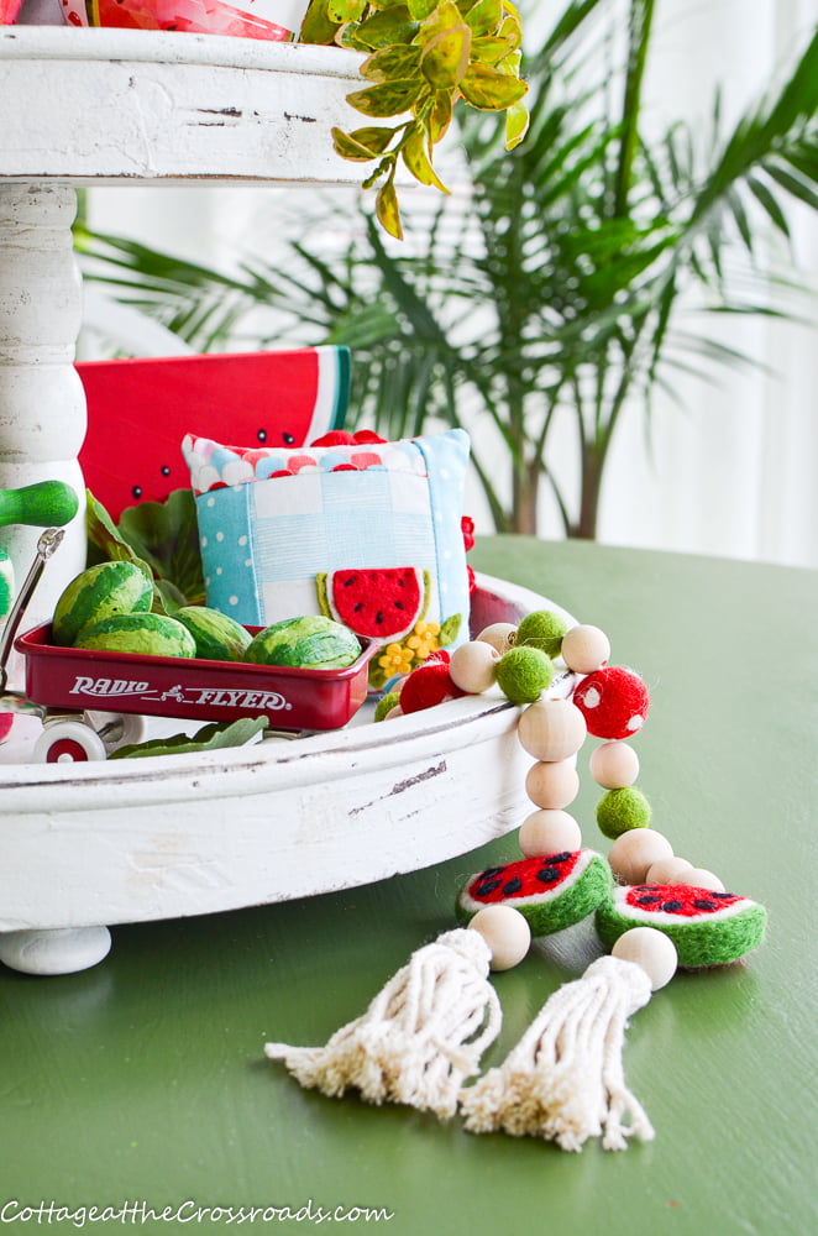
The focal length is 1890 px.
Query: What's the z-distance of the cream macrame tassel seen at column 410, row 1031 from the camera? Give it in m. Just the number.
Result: 0.550
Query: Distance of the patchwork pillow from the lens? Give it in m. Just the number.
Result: 0.807
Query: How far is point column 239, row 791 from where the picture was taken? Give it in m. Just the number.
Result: 0.582
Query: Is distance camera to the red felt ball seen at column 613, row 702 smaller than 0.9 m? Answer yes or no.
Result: Yes.
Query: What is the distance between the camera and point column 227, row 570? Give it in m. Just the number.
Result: 0.811
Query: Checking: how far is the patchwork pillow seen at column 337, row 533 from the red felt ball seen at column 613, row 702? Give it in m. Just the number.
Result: 0.187
